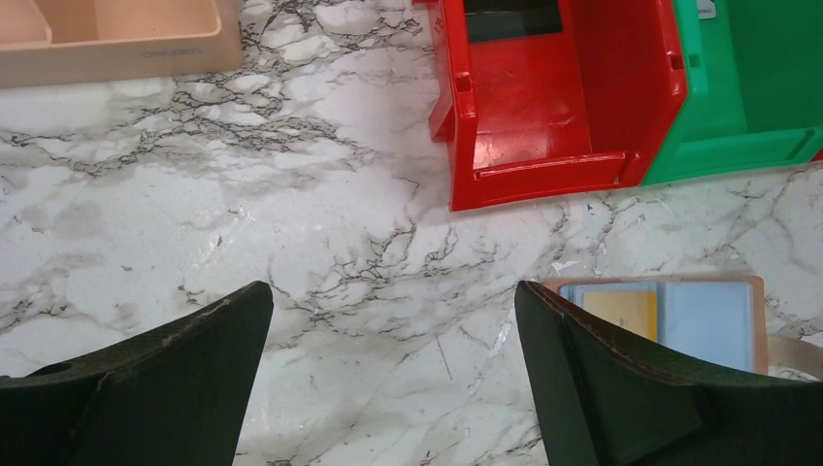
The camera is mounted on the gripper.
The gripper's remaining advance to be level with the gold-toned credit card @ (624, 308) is 5.8 centimetres.
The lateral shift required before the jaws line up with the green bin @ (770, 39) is 24.3 centimetres to the right.
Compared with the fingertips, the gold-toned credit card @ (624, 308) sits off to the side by 14.4 centimetres to the right.
